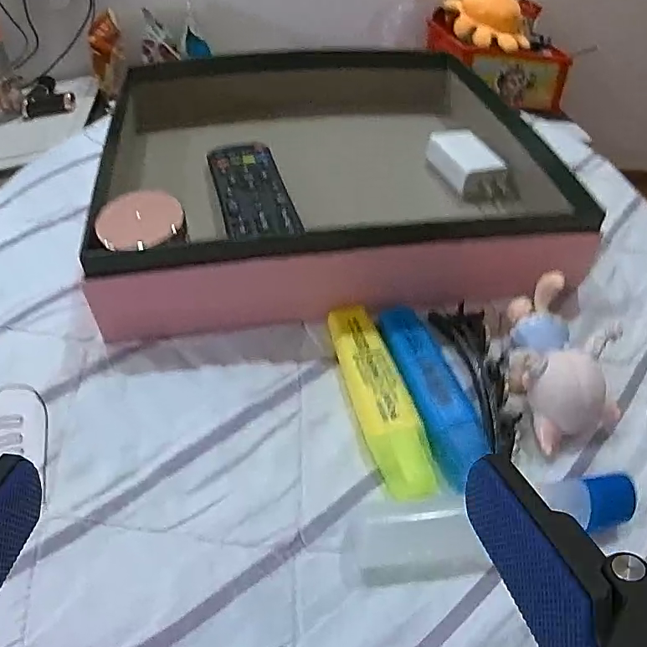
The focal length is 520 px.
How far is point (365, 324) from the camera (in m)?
0.25
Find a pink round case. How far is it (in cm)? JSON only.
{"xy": [141, 222], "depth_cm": 24.0}
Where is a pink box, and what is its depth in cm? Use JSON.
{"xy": [345, 279], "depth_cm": 24.6}
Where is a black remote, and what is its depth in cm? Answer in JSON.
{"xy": [252, 190], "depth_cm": 31.4}
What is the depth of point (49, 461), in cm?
21.3
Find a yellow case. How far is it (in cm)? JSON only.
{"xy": [383, 399], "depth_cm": 21.8}
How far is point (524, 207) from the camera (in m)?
0.31
